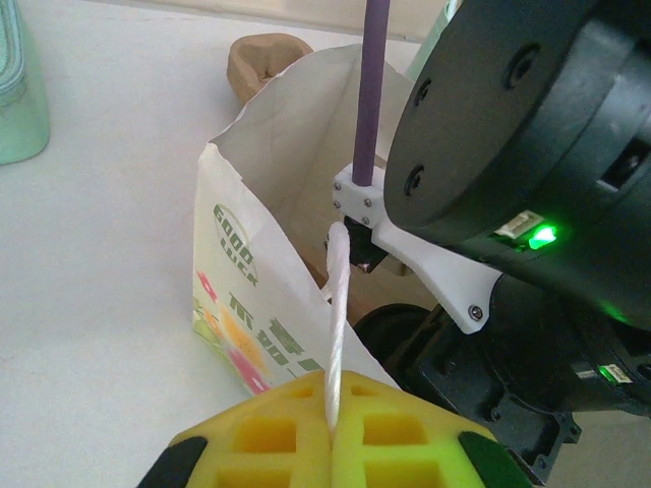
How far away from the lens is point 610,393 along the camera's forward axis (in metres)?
0.117

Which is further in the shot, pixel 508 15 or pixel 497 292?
pixel 497 292

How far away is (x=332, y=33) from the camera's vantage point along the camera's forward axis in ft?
2.122

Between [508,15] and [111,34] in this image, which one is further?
[111,34]

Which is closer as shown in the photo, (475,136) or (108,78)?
(475,136)

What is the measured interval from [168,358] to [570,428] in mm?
308

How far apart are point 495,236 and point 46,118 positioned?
47.9cm

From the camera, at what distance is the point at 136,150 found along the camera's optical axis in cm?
43.6

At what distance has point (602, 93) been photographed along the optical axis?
0.050 m

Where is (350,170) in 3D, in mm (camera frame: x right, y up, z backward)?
(9, 28, -153)

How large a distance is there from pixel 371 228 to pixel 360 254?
0.016 metres

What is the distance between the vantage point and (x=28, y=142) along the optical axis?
0.381 metres

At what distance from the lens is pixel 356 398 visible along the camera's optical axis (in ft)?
0.252

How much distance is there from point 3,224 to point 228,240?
0.318 metres

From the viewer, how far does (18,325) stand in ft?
1.073

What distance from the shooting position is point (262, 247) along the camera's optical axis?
149 mm

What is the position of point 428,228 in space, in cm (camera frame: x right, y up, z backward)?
(1.9, 0.3, -7.5)

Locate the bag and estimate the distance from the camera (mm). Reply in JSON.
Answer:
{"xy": [244, 294], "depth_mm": 187}
